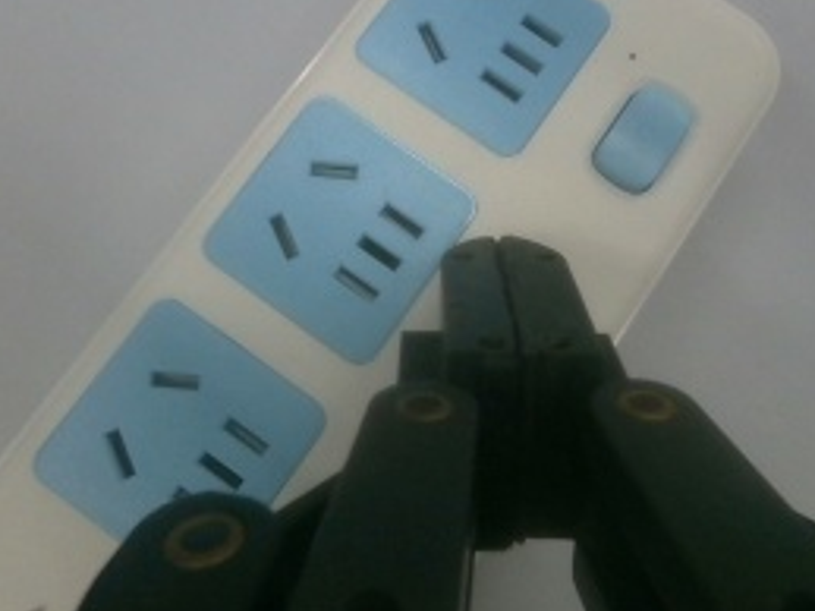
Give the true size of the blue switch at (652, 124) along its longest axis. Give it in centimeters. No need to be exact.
2
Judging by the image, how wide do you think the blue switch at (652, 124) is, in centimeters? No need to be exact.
1
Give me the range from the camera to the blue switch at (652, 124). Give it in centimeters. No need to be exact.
11
